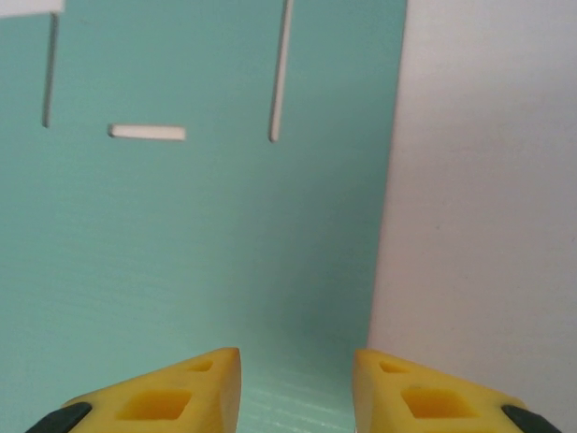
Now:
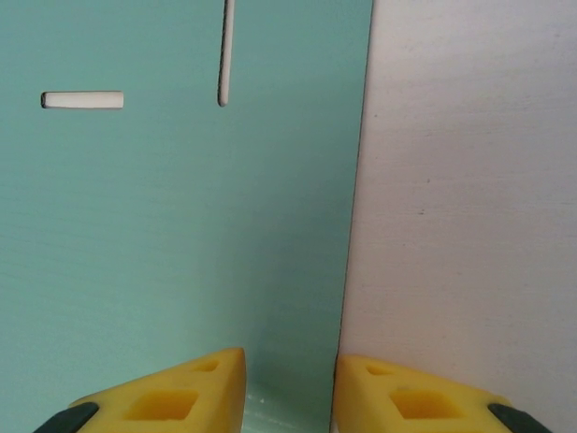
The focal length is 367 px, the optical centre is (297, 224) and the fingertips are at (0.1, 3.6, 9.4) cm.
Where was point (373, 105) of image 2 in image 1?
[401, 127]
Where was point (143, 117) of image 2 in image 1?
[202, 147]
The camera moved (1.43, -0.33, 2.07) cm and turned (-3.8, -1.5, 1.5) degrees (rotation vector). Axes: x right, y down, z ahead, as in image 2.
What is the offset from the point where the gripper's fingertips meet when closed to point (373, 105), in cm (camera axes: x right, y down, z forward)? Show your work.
Match in image 1: (401, 127)
Lens distortion: small
Without the rotation = (401, 127) rotated by (3.8, 1.5, -1.5) degrees = (411, 97)
Shift in x = 411 - 373 = 38 px
Pixels from centre = 411 - 297 = 114 px
Depth = (focal length · move right - pixels from centre · move ahead) / shift = (367 · 1.43 - 114 · 2.07) / 38 = (524.81 - 235.98) / 38 = 288.83 / 38 = 7.6 cm
Right of the camera = (x - centre x) · depth / focal length = (373 - 297) · 7.6 / 367 = 1.6 cm
Down from the camera = (y - centre y) · depth / focal length = (105 - 224) · 7.6 / 367 = -2.5 cm
Offset = (right, down, depth) - fingertips = (1.6, -2.5, 7.6) - (0.1, 3.6, 9.4) = (1.5, -6.1, -1.8) cm
Between the fingers? no
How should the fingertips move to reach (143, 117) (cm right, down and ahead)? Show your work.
Match in image 1: (202, 147)
Lens distortion: small
Without the rotation = (202, 147) rotated by (3.8, 1.5, -1.5) degrees = (208, 124)
Shift in x = 208 - 143 = 65 px
Pixels from centre = 208 - 297 = -89 px
Depth = (focal length · move right - pixels from centre · move ahead) / shift = (367 · 1.43 - (-89) · 2.07) / 65 = (524.81 - (-184.23)) / 65 = 709.04 / 65 = 10.9 cm
Right of the camera = (x - centre x) · depth / focal length = (143 - 297) · 10.9 / 367 = -4.6 cm
Down from the camera = (y - centre y) · depth / focal length = (117 - 224) · 10.9 / 367 = -3.2 cm
Offset = (right, down, depth) - fingertips = (-4.6, -3.2, 10.9) - (0.1, 3.6, 9.4) = (-4.7, -6.8, 1.5) cm
Between the fingers? no
